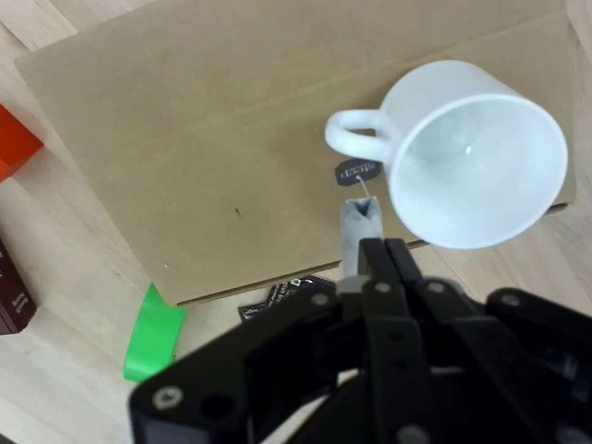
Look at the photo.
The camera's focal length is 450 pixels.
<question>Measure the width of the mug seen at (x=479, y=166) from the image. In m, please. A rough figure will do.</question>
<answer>0.07 metres or so.</answer>
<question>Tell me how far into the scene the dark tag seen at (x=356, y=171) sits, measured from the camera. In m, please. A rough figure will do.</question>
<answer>Estimated at 0.30 metres.</answer>
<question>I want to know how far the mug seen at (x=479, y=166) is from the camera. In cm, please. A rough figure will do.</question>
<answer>The camera is 26 centimetres from the mug seen at (x=479, y=166).</answer>
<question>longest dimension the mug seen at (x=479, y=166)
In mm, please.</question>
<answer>around 108 millimetres</answer>
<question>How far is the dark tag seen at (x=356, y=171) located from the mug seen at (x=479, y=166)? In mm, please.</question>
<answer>They're about 79 millimetres apart.</answer>
